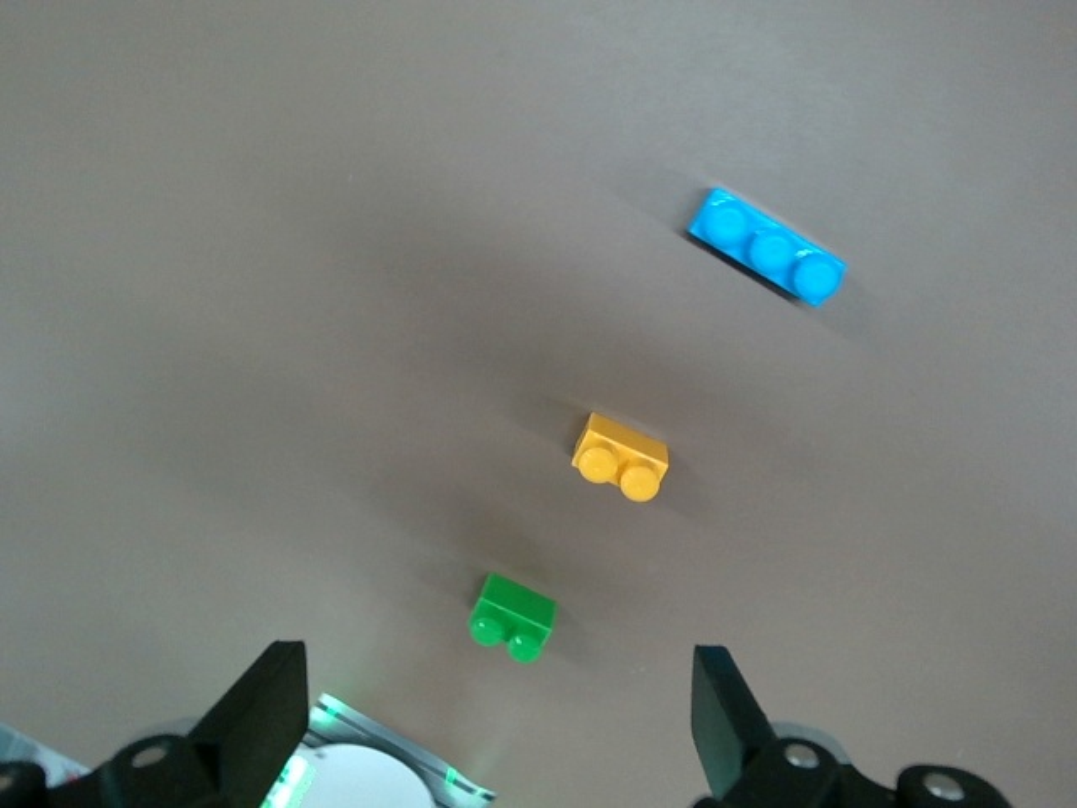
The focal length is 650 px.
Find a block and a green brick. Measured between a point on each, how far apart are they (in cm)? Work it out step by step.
Block: at (731, 226), depth ≈ 38.7 cm
Green brick: at (514, 615), depth ≈ 52.0 cm
Offset in the image plane ≈ 30.4 cm
Depth offset = 52.0 - 38.7 = 13.3 cm
Straight-line distance = √(offset in the image plane² + depth offset²) = √(30.4² + 13.3²) = 33.2 cm
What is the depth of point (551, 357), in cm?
48.1
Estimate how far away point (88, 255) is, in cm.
49.7
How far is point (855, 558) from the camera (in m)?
0.505
